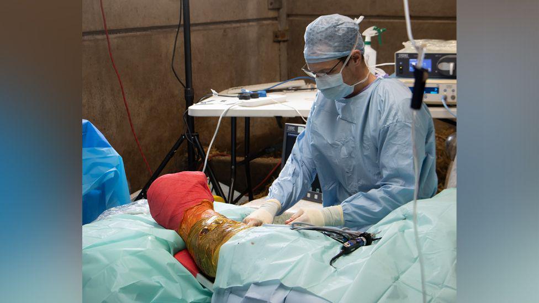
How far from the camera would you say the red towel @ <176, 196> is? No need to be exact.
Approximately 2.3 metres.
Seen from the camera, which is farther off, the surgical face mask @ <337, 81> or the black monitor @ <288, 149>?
The black monitor.
